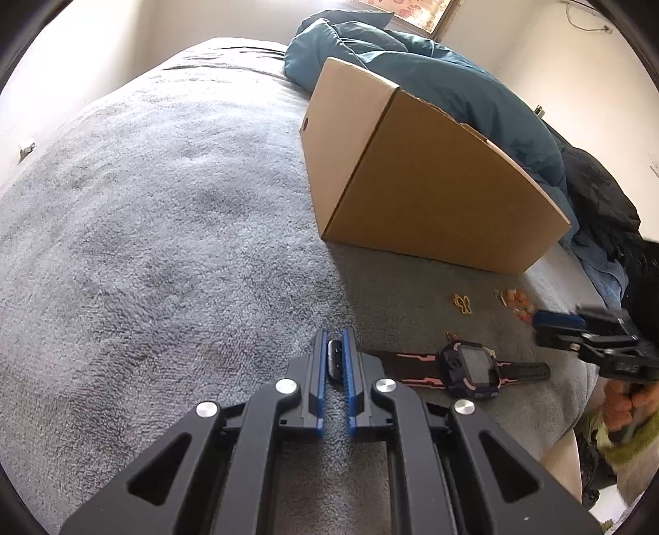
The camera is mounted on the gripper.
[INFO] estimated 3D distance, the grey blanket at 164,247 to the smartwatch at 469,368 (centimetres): 19.6
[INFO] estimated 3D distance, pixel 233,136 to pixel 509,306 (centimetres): 36.0
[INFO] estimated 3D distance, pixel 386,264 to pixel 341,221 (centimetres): 5.0
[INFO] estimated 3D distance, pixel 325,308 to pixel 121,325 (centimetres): 11.2
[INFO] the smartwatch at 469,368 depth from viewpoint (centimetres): 13.2
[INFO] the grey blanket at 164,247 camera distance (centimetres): 12.4
